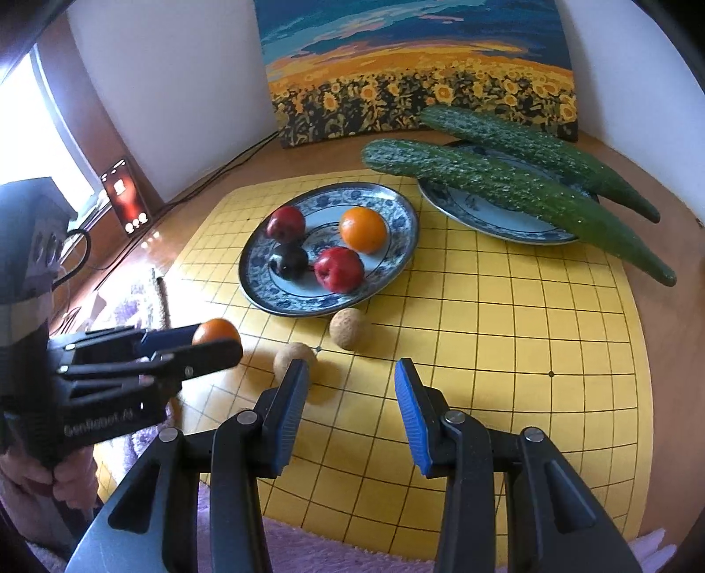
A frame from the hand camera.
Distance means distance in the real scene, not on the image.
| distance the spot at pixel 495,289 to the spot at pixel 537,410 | 3in |
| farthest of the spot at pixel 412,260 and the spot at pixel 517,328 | the spot at pixel 412,260 |
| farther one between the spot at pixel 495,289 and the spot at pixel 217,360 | the spot at pixel 495,289 |
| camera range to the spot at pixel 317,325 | 7in |
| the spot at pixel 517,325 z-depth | 6in |
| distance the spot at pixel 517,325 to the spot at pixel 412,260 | 3in |
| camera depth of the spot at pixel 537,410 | 4in |
